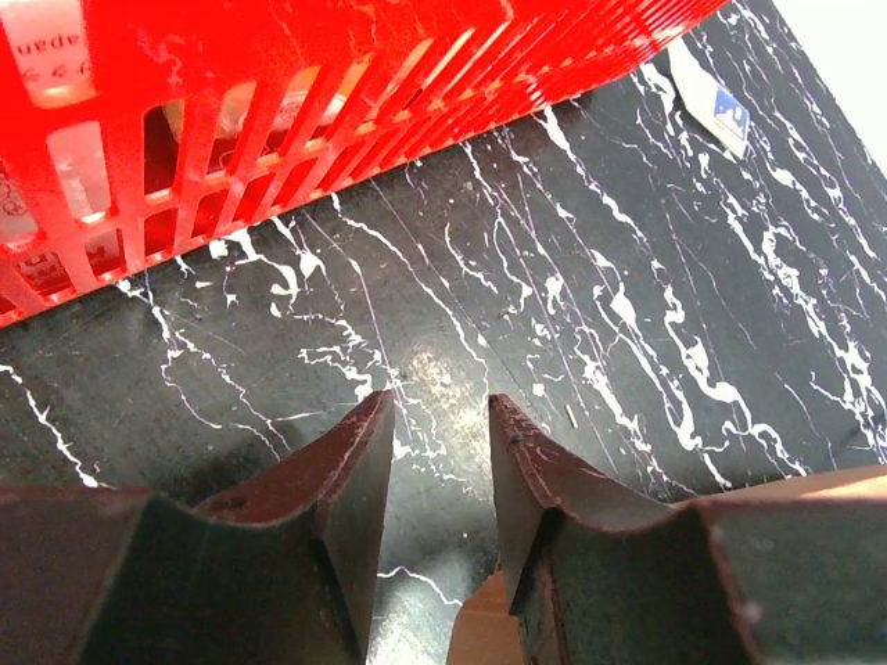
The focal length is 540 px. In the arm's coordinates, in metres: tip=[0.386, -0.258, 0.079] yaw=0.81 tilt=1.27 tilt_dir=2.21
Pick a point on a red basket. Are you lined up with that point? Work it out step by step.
Red basket: pixel (433, 72)
Going straight down, the gripper lands at: (356, 442)
Offset right in the image ≈ -0.017 m, after correcting for the viewing angle (in raw pixels, the point is right of the landing spot)
Offset up in the image ≈ 0.089 m
Image right, in the arm's axes = (cos(yaw), sin(yaw)) = (cos(0.81), sin(0.81)) = (0.689, 0.724)
Image up, in the arm's axes = (-sin(yaw), cos(yaw)) = (-0.724, 0.689)
Move = offset right * image right + offset up * image up = -0.017 * (0.689, 0.724) + 0.089 * (-0.724, 0.689) = (-0.076, 0.049) m
New position = tip + move = (0.386, -0.258) + (-0.076, 0.049) = (0.310, -0.209) m
Length of the move = sqrt((-0.076)^2 + 0.049^2) = 0.090 m
Lined up (within 0.02 m)? 0.090 >= 0.02, so no
